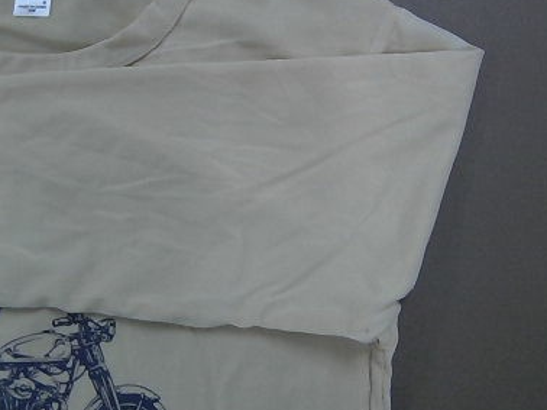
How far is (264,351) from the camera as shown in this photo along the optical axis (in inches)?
13.66

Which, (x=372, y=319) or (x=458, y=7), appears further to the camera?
(x=458, y=7)

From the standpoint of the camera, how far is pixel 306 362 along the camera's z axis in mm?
346

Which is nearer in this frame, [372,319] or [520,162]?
[372,319]

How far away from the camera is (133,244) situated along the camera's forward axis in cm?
35.3

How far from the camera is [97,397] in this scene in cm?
34.6

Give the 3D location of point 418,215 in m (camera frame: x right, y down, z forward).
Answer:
(0.074, 0.005, 0.345)

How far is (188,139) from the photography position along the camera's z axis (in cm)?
35.8

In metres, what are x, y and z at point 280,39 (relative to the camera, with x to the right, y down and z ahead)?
(0.004, -0.090, 0.362)

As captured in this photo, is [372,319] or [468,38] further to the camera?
[468,38]

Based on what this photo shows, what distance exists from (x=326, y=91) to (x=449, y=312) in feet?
0.428

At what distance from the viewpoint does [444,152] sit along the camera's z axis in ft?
1.144

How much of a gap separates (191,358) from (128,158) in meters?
0.110

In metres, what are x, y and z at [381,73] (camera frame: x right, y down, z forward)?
(0.057, -0.070, 0.354)

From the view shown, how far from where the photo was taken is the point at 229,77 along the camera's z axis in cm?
36.0

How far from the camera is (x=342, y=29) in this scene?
1.182 feet

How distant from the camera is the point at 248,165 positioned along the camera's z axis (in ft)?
1.165

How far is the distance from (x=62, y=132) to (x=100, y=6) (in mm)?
74

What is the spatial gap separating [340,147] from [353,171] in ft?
0.048

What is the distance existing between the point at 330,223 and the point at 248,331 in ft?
0.228

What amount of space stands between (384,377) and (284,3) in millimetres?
203
